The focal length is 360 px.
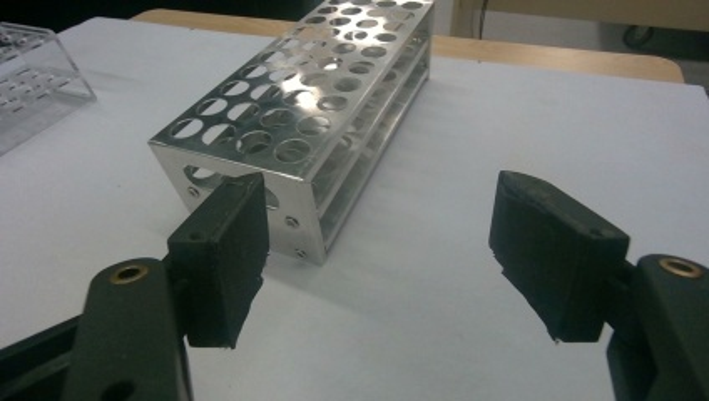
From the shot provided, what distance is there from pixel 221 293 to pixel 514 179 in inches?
2.96

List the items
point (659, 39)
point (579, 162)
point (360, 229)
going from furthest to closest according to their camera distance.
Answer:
point (659, 39), point (579, 162), point (360, 229)

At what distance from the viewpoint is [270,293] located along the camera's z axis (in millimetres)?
214

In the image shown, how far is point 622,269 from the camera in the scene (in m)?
0.07

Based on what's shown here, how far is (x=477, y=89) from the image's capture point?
0.35 meters

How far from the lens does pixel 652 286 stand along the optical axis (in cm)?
6.1

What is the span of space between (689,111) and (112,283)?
0.42 m

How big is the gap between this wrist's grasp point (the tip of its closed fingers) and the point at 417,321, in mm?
104

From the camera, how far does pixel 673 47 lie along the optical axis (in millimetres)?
1668

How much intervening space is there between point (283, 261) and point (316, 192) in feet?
0.19

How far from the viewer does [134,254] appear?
240 millimetres

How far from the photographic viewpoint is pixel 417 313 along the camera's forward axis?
0.653ft

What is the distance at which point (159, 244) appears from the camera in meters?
0.24

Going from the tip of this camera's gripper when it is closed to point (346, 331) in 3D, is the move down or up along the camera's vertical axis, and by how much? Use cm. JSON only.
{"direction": "down", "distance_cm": 6.2}

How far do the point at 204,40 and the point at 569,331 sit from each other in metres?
0.53

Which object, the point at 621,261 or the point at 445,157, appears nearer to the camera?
the point at 621,261

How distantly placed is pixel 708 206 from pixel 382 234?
0.697 feet

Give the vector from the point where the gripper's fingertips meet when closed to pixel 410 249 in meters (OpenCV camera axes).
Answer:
(0.027, 0.022, 0.116)

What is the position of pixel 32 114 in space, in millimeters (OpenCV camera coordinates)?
(-310, -84, 348)

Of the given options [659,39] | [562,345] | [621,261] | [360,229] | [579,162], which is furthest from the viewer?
[659,39]

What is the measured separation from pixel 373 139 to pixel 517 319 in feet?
0.51

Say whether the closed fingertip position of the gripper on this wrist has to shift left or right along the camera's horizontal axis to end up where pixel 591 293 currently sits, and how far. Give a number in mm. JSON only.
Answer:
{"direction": "right", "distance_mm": 39}

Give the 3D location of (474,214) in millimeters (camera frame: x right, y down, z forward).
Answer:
(81, 9, 244)

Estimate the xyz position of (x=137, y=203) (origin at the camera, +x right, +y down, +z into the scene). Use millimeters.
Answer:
(-164, 1, 275)

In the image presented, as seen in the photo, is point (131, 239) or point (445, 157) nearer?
point (131, 239)

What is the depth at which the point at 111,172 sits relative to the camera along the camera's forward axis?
30.3cm

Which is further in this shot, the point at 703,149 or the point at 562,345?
the point at 703,149
